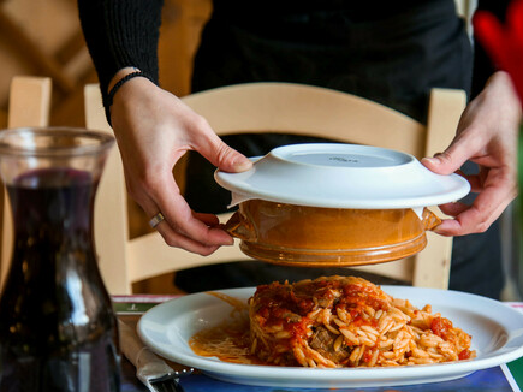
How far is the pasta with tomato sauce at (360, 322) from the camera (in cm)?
69.0
